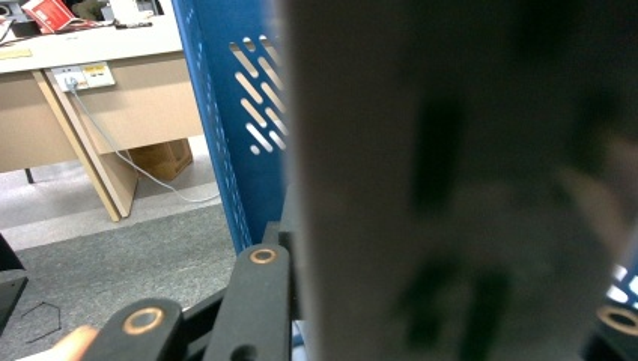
Quick one: depth of the spot at <197, 155>? Measure in centimetres.

192

Measure the spot at <27, 208> to the spot at <60, 84>, straight line. Measure in centimetres.

85

How far back from the lens is the spot at <60, 84>? Measure in centimetres.

112

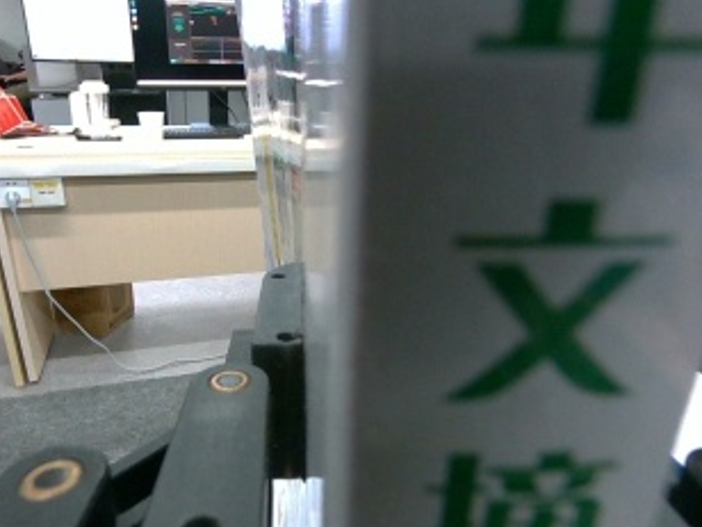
Quick one: depth of the wooden desk at <55, 222>? Measure in centimetres.

135

Measure the spot at <42, 414> to the wooden desk at <55, 222>, straight line. Measure in centimetres.

57

How far back from the lens is the spot at <133, 309>? Measure in centimetres.

197

